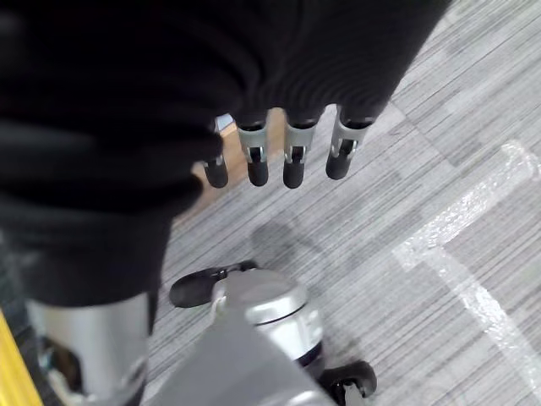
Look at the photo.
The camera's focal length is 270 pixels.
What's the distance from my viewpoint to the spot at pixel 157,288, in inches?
about 2.8 in
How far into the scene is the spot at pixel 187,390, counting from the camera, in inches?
about 7.1 in
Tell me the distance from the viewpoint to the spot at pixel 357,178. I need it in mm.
about 601 mm
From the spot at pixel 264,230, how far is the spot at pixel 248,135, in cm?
about 46.3 cm
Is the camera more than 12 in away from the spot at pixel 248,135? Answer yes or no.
no
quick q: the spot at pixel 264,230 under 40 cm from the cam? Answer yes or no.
no
